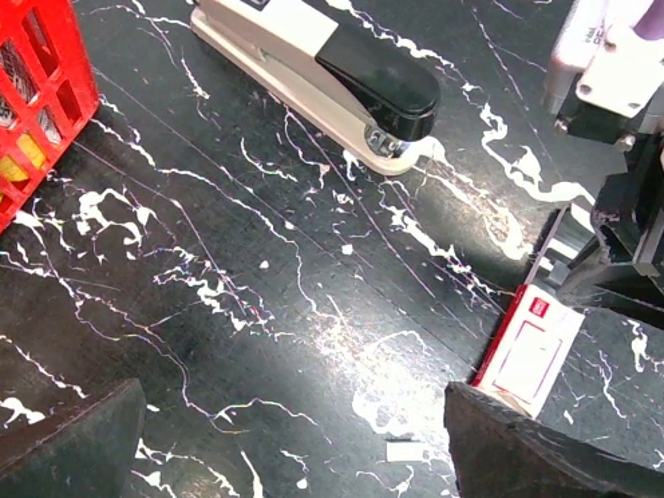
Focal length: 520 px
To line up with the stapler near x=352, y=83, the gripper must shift right.
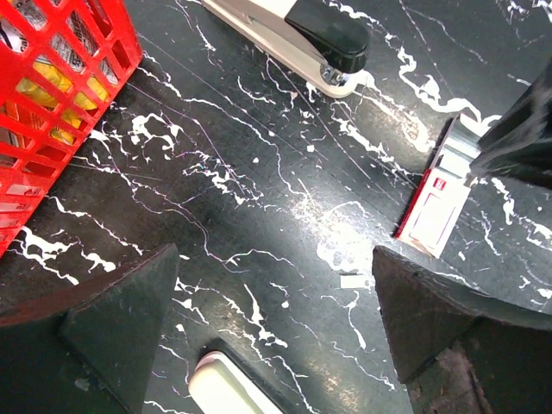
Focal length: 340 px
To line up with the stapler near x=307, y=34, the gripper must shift right.
